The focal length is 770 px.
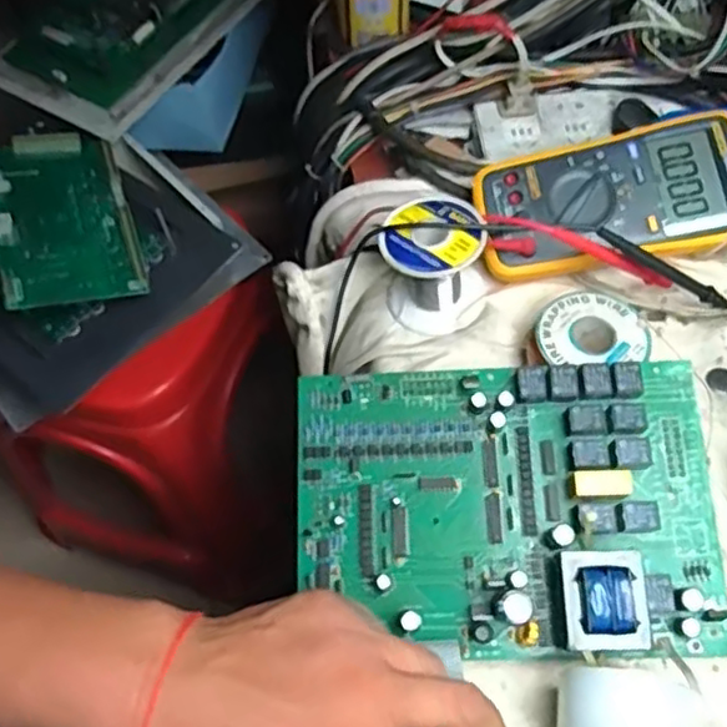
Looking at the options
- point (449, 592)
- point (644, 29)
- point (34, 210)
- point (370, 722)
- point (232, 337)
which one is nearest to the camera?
point (370, 722)

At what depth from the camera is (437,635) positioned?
40.8 cm

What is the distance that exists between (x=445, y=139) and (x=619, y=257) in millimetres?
199

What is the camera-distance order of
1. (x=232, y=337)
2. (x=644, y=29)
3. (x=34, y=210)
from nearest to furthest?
(x=644, y=29) → (x=34, y=210) → (x=232, y=337)

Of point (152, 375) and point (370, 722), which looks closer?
point (370, 722)

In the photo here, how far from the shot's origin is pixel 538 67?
0.58m

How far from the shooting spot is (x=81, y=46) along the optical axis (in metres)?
0.81

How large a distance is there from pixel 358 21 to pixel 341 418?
0.38 meters

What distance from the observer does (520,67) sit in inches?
22.73

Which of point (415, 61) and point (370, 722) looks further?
point (415, 61)

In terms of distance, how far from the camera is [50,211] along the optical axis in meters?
0.69

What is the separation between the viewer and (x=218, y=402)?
32.04 inches

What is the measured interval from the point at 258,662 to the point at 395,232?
266 mm

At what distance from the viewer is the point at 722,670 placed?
0.40 m

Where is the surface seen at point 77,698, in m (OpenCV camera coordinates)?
(-0.116, 0.136, 0.310)

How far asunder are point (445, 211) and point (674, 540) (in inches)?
9.15

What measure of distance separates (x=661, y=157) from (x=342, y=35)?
1.035 feet

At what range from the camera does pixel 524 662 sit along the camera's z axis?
1.321 ft

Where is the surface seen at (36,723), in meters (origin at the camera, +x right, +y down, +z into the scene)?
(-0.133, 0.146, 0.310)

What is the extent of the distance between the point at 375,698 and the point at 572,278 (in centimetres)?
32.3

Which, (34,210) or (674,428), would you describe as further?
(34,210)

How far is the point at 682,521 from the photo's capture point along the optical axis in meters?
0.41

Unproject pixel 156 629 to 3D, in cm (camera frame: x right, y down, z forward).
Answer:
(-8.8, 11.2, 32.3)
